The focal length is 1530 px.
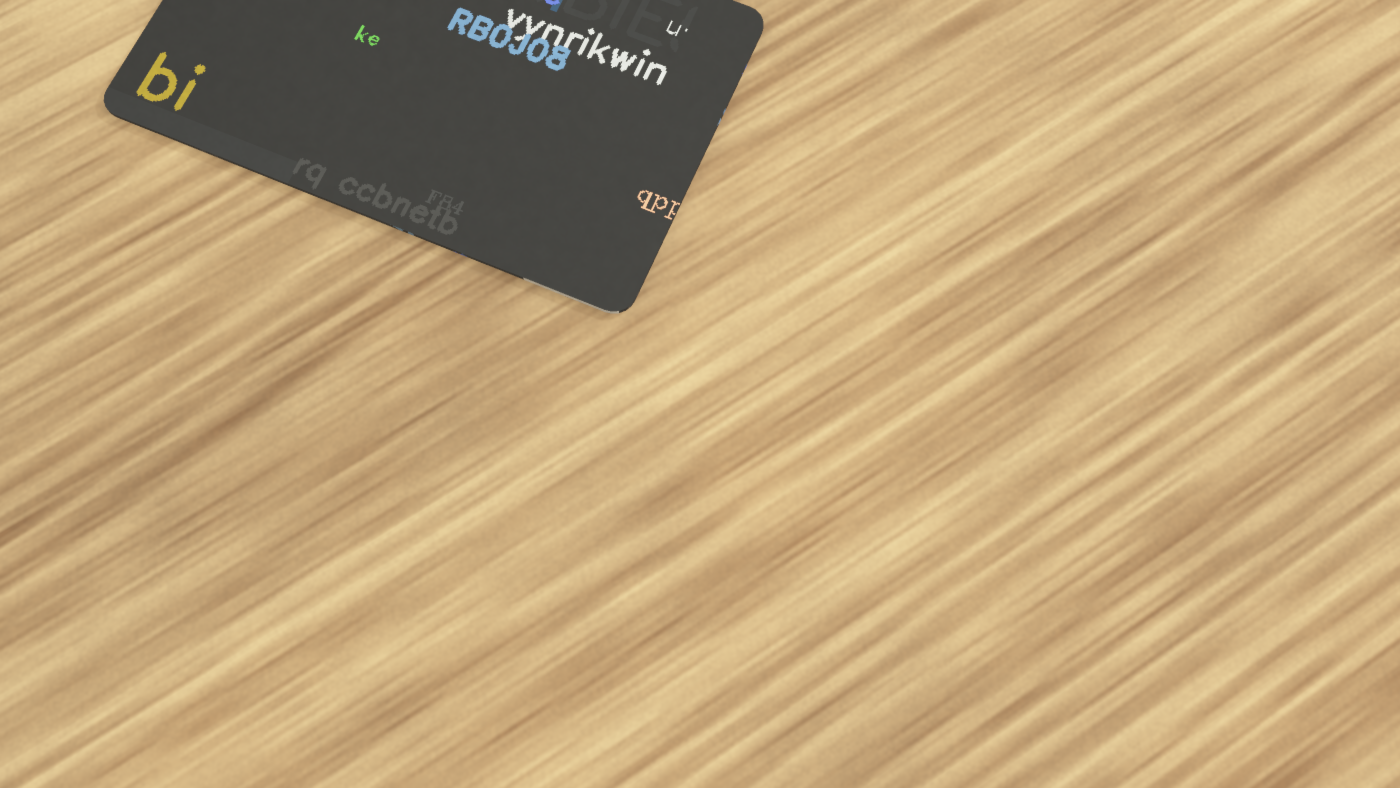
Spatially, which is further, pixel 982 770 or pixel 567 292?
pixel 567 292

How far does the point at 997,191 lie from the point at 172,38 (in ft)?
0.412

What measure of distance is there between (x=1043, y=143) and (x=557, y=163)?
0.072 metres

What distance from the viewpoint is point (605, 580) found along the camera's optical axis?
0.670 feet

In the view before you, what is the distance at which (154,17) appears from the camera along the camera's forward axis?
23.1 cm

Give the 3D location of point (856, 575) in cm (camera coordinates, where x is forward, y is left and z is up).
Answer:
(20.4, -2.1, -2.4)

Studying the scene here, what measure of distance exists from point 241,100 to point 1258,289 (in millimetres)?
151

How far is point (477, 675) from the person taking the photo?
0.200 meters

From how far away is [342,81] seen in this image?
228 millimetres

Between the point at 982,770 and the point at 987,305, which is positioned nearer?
the point at 982,770

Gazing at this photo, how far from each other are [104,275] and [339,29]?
0.050 metres

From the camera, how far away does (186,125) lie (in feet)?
0.740

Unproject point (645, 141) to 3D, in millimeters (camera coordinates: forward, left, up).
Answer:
(225, 8, 37)

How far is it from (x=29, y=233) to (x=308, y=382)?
0.048m

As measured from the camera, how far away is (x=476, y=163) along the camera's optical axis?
22.3 cm

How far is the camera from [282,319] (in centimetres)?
21.6

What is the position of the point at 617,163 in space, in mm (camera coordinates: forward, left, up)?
(223, 12, 34)

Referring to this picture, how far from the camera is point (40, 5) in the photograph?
23.3 cm

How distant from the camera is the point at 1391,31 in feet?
0.760

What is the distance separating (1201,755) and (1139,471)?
38mm
